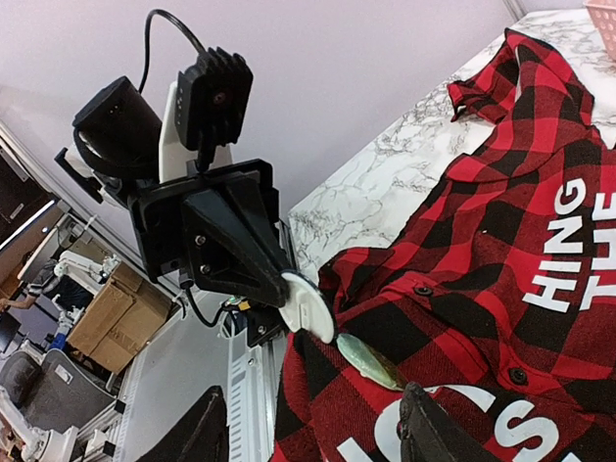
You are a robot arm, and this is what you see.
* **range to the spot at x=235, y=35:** 51.7 centimeters.
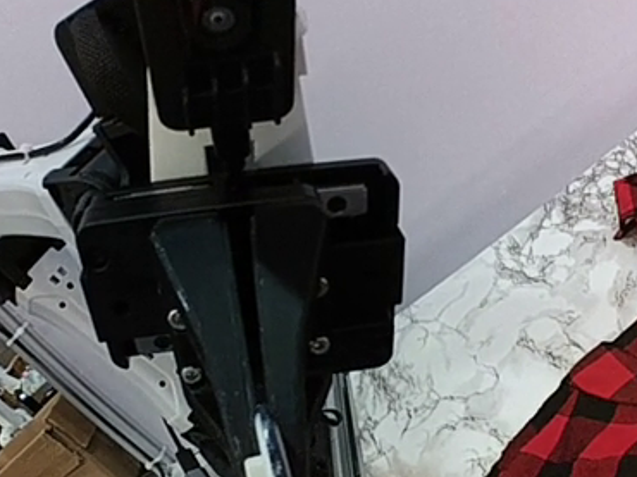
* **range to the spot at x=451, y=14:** 60.0 centimeters.
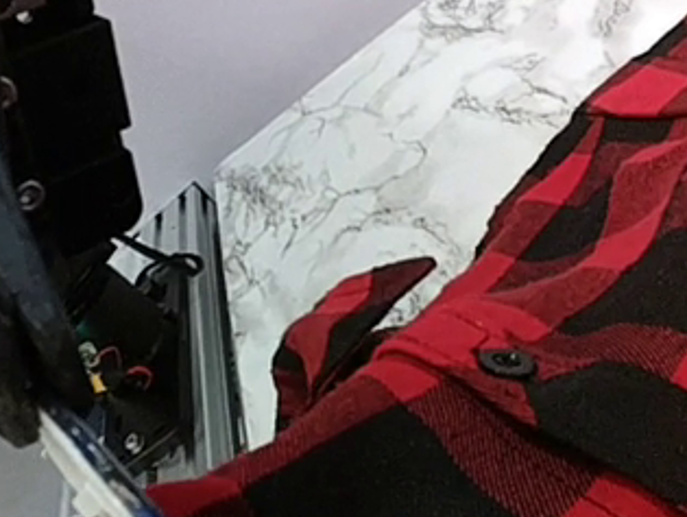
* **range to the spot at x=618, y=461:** 12.7 centimeters.
